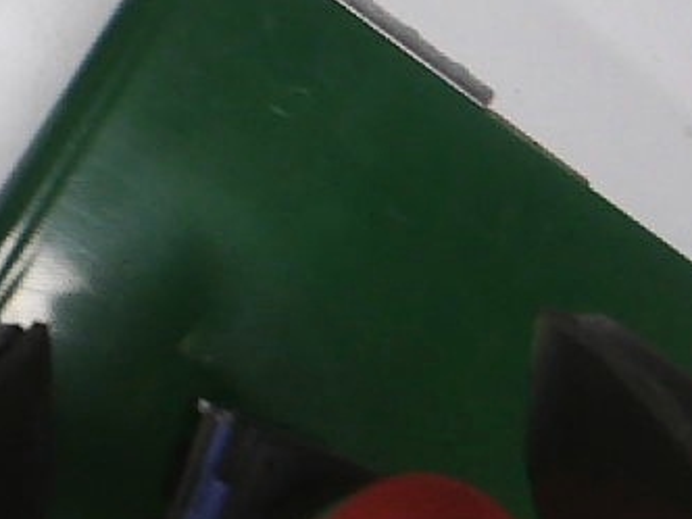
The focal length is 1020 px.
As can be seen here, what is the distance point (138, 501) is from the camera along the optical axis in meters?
0.201

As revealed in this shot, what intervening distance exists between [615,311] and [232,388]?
0.093 meters

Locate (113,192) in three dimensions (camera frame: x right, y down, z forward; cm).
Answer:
(-4.5, -1.3, 19.8)

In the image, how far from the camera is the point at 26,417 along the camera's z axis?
0.109 meters

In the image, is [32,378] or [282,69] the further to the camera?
[282,69]

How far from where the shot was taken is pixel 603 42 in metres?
0.327

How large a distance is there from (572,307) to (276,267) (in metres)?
0.072

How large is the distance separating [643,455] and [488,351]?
0.439ft

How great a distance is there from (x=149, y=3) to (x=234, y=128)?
0.031 meters

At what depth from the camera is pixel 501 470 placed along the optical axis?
23.2 cm

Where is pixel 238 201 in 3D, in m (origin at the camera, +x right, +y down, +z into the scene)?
(-0.022, -0.012, 0.208)

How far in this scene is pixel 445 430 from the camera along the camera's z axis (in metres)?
0.227

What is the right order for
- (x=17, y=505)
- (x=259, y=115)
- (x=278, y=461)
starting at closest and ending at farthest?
(x=17, y=505), (x=278, y=461), (x=259, y=115)

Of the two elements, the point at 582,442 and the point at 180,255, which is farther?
the point at 180,255

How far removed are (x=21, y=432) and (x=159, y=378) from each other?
0.309 feet

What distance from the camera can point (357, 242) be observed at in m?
0.218

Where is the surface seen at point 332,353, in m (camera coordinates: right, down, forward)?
(-0.003, 0.019, 0.216)

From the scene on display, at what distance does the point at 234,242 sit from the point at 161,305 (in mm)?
19

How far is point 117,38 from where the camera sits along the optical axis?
0.661 feet

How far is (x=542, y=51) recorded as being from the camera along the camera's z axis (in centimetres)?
31.8

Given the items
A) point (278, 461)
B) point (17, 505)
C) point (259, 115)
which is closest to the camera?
point (17, 505)

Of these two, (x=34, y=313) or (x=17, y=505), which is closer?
(x=17, y=505)

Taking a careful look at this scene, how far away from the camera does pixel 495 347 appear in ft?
0.759
